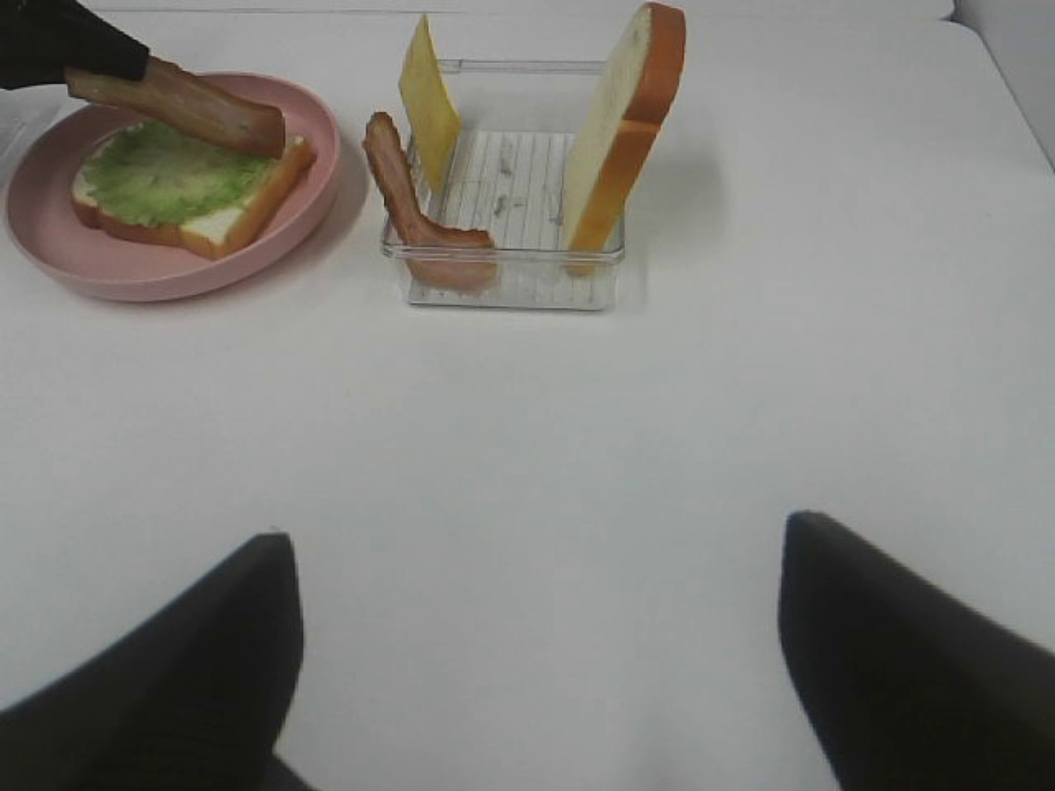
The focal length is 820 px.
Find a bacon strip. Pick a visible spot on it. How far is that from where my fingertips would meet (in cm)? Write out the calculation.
Where the fingertips would meet: pixel (529, 580), depth ≈ 12.0 cm
Bacon strip: pixel (170, 94), depth ≈ 46.8 cm
Ahead = object depth − fingertip depth = 46.8 − 12.0 = 34.8 cm
Right of the fingertips ≈ -20.1 cm
Down from the fingertips ≈ -18.4 cm
Distance = √(ahead² + right² + down²) = √(34.8² + (-20.1)² + (-18.4)²) = 44.2 cm
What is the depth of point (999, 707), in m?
0.071
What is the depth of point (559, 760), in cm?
32.0
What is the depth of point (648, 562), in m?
0.370
